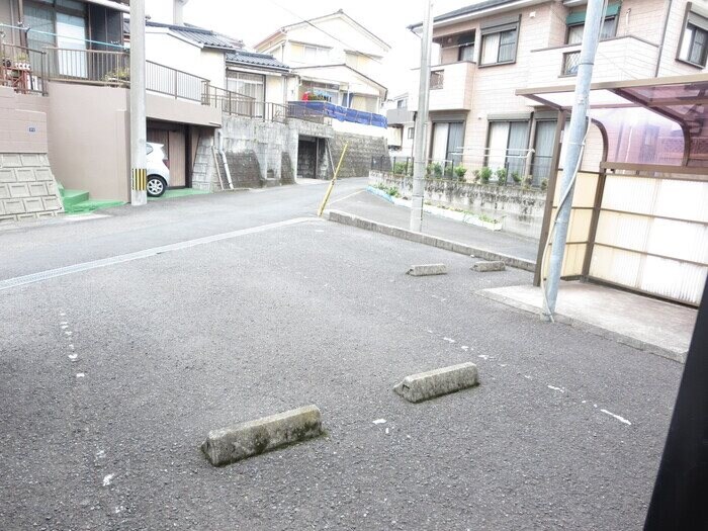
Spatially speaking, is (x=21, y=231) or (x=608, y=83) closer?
(x=608, y=83)

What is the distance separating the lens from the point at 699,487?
1342 millimetres

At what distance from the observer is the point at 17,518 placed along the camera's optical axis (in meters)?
2.43

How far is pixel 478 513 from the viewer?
2.69m

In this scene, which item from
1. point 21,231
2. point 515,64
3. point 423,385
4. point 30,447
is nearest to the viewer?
point 30,447

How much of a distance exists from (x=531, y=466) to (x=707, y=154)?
20.9ft

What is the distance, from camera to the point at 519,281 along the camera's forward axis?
8336mm

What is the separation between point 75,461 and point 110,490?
0.39 m

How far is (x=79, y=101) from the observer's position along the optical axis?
1425 cm

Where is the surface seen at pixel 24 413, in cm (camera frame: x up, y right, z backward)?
(-103, -229, -338)

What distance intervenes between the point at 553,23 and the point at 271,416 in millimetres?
17847

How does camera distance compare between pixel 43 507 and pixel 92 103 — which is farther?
pixel 92 103

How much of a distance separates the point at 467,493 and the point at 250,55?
29946mm

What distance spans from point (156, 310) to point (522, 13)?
17.3m

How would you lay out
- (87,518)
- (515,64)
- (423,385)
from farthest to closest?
(515,64) → (423,385) → (87,518)

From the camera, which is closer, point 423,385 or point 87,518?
point 87,518

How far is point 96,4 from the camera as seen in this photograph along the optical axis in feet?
57.8

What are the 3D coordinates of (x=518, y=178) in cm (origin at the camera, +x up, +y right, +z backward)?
(281, 530, -1570)

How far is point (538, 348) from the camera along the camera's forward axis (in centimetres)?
536

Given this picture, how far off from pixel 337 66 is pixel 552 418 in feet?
121

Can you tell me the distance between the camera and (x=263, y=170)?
23.6m

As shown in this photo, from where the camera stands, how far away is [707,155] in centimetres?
714

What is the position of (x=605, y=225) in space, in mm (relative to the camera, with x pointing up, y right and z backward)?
(668, 4148, -8031)
